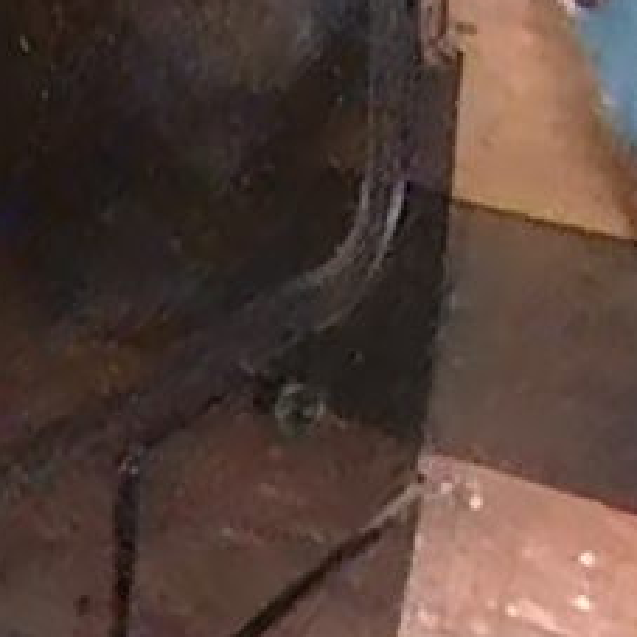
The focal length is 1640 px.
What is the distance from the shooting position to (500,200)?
1081 millimetres

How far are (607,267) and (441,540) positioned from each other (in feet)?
0.79

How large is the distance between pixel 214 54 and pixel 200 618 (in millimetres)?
422

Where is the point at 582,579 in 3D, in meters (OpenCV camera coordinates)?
(0.182, 0.179, 1.113)

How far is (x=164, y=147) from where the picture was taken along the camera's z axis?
1.15 metres

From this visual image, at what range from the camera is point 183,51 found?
1.12 meters

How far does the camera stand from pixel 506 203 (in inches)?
42.45

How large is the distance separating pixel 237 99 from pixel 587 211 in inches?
9.64

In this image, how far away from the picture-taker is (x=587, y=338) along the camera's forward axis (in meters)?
1.11

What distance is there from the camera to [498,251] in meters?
1.11

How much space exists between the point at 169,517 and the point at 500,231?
0.33 metres

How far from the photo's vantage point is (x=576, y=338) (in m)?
1.11

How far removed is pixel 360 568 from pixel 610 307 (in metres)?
0.27

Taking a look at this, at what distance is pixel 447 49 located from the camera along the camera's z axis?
1.01 m

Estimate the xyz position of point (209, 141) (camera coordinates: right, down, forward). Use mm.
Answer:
(-73, -117, 1116)

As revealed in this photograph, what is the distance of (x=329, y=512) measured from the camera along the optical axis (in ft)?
3.85

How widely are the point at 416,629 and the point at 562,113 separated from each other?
0.40 metres

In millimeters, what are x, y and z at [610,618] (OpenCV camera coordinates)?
(201, 206, 1109)
